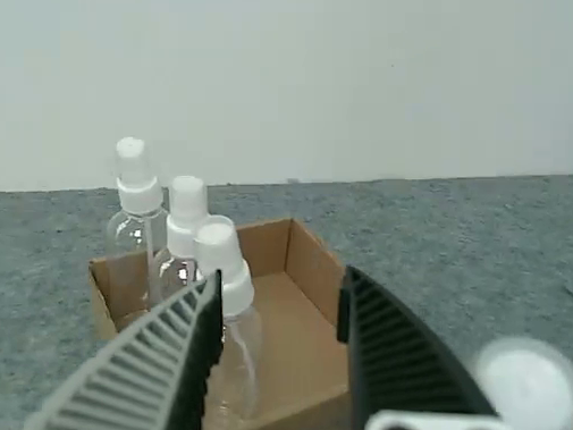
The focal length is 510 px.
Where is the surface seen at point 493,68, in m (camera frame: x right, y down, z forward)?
(0.236, -0.168, 0.588)

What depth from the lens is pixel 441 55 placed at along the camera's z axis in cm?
56.5

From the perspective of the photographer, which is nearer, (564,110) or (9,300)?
(9,300)

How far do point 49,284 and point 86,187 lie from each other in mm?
146

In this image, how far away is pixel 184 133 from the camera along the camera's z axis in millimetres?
551

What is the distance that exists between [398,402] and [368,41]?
0.510 metres

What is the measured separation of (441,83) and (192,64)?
283mm

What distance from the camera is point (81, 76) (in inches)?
19.39

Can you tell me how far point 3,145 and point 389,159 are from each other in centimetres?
43.2

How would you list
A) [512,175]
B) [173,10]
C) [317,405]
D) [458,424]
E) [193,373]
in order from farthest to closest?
[512,175]
[173,10]
[317,405]
[193,373]
[458,424]

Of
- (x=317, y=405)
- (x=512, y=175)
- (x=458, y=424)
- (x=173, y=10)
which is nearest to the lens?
(x=458, y=424)

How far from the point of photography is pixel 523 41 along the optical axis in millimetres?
576

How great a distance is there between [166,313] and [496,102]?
599 mm

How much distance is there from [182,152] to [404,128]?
262 mm

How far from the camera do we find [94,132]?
530 millimetres

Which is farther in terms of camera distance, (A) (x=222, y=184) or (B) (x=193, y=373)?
(A) (x=222, y=184)

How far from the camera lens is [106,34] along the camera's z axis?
47.6cm

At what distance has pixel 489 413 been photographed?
0.076 m

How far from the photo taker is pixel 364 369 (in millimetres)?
89

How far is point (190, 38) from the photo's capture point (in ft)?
1.631

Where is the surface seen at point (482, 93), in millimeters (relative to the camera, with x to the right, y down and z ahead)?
(231, -143, 605)

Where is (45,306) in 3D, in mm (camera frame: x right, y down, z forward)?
(-205, 78, 436)

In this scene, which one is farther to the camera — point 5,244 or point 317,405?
point 5,244
